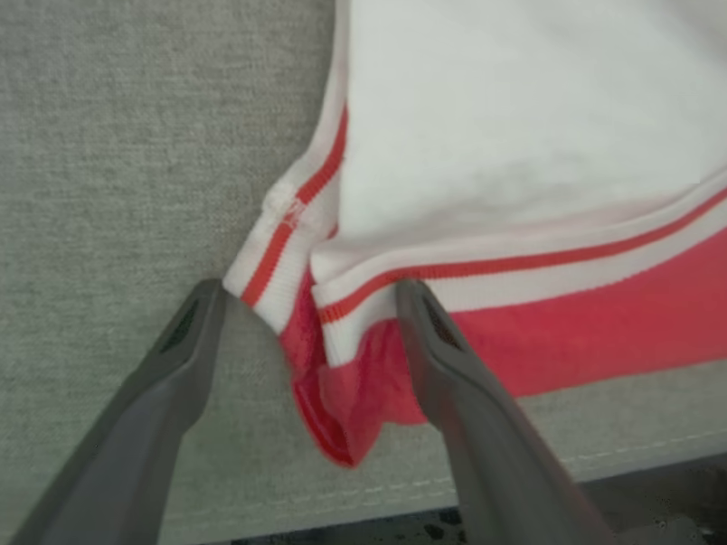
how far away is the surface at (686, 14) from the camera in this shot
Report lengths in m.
0.122 metres
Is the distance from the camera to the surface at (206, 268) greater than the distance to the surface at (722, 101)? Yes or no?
no
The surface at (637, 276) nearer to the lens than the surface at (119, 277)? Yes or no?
no
